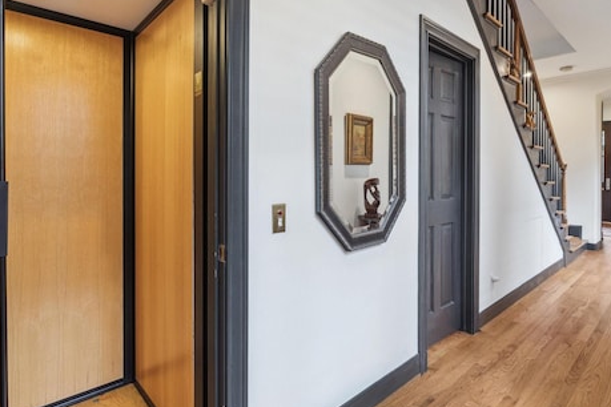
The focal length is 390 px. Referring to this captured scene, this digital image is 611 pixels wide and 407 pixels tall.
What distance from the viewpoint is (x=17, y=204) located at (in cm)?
183

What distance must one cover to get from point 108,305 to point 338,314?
51.0 inches

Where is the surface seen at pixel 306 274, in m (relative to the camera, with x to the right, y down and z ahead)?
(0.00, 0.30, 1.69)

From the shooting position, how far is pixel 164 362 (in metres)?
1.89

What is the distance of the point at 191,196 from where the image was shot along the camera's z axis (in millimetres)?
1634

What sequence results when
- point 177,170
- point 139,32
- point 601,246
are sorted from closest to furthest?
point 177,170
point 139,32
point 601,246

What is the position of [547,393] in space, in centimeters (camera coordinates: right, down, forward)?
(135, 107, 234)

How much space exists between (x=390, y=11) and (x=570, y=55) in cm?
466

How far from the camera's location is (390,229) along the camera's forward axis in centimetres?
217

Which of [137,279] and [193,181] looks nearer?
[193,181]

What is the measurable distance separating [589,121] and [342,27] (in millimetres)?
6406

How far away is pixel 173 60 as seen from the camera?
5.73 ft

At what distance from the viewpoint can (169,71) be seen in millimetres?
1782

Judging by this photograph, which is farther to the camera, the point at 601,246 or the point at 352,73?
the point at 601,246

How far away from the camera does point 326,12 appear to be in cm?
174

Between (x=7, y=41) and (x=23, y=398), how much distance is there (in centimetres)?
174

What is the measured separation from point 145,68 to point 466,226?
8.10ft

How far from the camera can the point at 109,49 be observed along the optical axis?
210 centimetres

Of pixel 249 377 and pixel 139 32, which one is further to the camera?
pixel 139 32

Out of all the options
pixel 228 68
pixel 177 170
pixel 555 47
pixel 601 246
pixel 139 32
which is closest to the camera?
pixel 228 68

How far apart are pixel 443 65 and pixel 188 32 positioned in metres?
1.95

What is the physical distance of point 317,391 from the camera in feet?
5.83

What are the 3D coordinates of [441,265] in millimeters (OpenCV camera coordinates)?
(968, 445, 2929)
